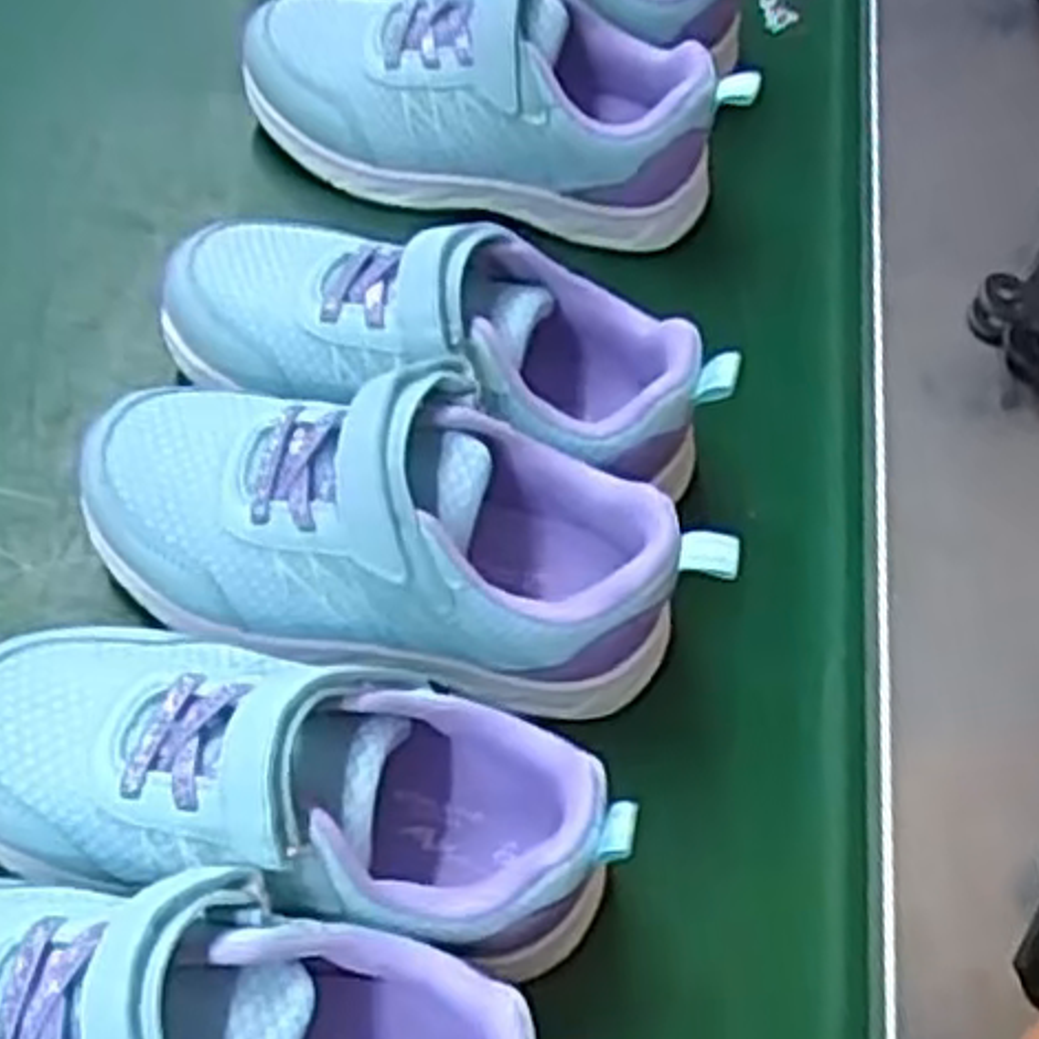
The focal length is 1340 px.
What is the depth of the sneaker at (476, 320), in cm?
43.5
